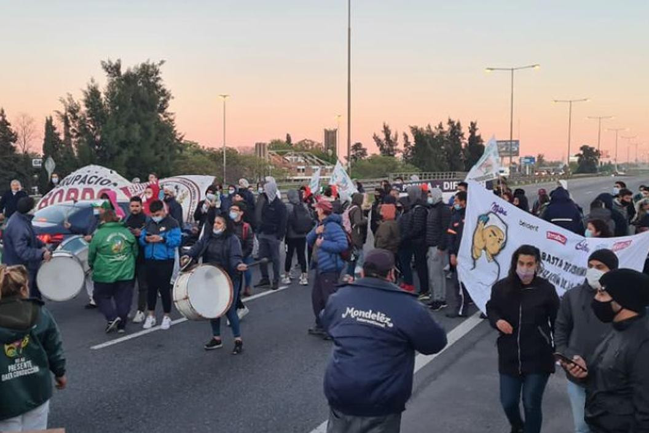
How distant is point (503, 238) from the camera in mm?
7121

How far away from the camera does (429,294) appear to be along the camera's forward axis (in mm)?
10500

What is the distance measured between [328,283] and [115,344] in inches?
108

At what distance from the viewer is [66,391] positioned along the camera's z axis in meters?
6.32

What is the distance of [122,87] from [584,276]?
1683 inches

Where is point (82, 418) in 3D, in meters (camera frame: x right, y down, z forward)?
(-2.11, 1.77, 5.64)

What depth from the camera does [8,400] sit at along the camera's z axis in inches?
147

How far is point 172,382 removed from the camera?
656 cm

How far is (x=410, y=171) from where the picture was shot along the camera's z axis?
67.4m

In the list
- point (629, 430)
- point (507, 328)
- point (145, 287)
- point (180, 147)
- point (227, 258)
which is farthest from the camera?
point (180, 147)

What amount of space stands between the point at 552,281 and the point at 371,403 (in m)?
3.54

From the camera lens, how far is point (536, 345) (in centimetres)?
452

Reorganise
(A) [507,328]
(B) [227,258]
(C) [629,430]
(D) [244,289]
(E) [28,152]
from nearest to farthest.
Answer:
(C) [629,430]
(A) [507,328]
(B) [227,258]
(D) [244,289]
(E) [28,152]

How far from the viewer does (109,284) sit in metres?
8.30

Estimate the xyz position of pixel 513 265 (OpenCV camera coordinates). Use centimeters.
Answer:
(137, 36, 468)

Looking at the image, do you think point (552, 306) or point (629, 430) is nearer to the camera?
point (629, 430)

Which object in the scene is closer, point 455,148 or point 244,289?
point 244,289

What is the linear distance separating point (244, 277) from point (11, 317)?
7350mm

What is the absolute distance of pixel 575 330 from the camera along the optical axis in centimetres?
423

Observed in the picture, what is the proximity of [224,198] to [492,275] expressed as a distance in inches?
352

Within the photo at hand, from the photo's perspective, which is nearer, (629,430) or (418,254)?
(629,430)

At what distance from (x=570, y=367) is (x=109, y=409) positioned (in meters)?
4.13

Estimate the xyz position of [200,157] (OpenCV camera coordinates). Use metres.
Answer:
(-13.36, -6.33, 69.31)
